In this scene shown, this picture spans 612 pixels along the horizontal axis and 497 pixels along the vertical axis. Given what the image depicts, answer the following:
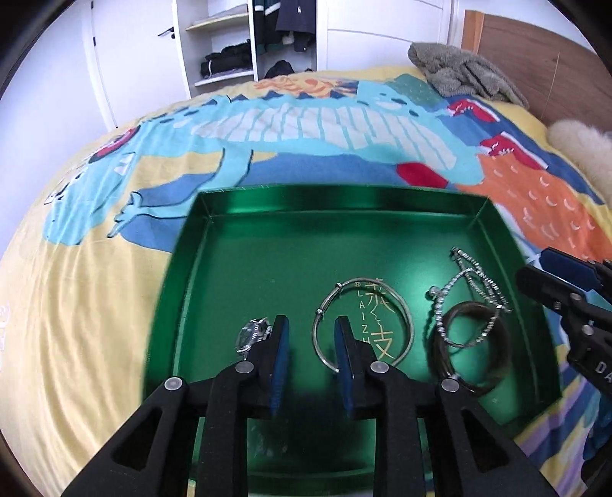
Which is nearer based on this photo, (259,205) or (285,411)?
(285,411)

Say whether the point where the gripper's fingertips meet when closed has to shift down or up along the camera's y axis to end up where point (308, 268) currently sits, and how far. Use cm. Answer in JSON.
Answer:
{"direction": "up", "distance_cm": 2.9}

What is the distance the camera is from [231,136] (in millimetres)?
318

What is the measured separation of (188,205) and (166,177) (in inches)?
3.70

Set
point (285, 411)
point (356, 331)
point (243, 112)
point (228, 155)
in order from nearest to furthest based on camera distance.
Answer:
point (285, 411) → point (356, 331) → point (228, 155) → point (243, 112)

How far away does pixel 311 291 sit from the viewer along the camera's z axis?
0.172 meters

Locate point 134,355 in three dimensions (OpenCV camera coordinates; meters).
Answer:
(-0.139, 0.075, 0.135)

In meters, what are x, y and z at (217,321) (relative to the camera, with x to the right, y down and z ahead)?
(-0.068, 0.044, 0.156)

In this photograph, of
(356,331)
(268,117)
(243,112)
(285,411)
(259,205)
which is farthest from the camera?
(243,112)

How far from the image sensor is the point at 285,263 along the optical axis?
0.185m

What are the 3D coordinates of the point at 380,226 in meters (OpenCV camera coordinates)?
(0.062, -0.031, 0.207)

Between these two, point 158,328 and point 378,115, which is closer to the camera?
point 158,328

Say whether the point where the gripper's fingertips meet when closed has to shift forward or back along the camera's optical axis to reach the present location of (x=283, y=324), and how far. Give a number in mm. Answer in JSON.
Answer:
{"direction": "back", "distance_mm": 19}

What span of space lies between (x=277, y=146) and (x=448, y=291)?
0.262m

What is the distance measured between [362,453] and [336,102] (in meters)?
0.539

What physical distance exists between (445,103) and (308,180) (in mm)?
466

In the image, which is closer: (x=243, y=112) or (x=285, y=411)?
(x=285, y=411)

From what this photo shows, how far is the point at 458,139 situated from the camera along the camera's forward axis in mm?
328

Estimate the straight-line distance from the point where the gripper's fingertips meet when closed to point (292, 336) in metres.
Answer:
0.029

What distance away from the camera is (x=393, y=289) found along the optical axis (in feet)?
0.563

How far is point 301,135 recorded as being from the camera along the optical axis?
29.6 cm

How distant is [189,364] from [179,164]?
27.9cm

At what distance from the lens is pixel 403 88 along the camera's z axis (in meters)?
0.516

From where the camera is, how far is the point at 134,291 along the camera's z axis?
0.165 metres

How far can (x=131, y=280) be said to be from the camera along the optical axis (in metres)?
0.172

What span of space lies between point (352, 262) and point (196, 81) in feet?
4.734

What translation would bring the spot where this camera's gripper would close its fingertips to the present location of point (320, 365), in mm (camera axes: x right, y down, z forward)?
(6, 32, 11)
